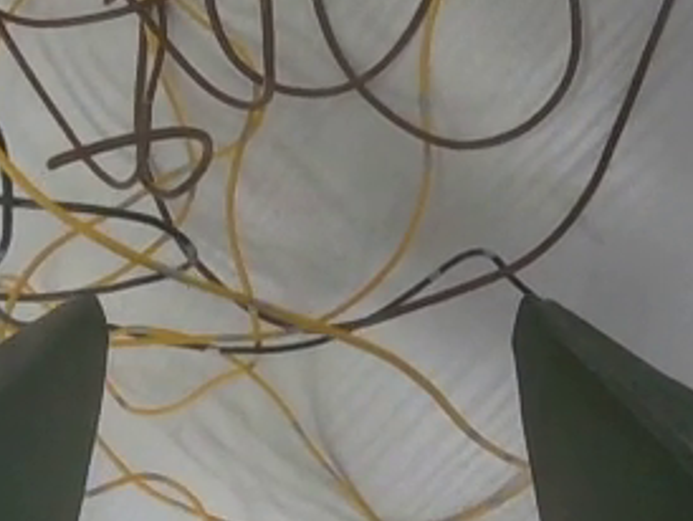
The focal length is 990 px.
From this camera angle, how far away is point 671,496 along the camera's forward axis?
88mm

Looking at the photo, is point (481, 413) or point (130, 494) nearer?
point (481, 413)

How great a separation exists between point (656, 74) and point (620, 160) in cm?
1.8

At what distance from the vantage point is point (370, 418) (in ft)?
0.733

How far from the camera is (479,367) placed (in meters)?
0.214

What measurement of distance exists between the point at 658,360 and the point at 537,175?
0.045m

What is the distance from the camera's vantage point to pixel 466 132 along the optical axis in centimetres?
20.9

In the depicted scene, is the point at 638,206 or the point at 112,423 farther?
the point at 112,423

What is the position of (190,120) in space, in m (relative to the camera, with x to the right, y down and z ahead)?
(-0.036, -0.033, 0.229)

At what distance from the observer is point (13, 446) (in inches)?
4.23

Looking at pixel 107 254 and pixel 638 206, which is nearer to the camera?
pixel 638 206

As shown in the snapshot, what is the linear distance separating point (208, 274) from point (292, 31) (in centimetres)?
6.0

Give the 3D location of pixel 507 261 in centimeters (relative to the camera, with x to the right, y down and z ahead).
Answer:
(3.4, 0.0, 20.9)

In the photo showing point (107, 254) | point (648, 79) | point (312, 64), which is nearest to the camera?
point (648, 79)

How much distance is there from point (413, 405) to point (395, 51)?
3.05 inches

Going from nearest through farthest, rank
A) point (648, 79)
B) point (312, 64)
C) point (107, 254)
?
point (648, 79), point (312, 64), point (107, 254)

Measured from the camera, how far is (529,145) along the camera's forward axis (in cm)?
20.5

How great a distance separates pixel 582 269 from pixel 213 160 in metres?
0.086

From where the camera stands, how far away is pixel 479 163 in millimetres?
209

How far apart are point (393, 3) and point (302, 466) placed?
0.350 ft

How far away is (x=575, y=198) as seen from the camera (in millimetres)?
203

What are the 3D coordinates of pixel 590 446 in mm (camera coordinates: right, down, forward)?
(27, 21, 113)

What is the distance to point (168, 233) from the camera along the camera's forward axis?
23.4 cm
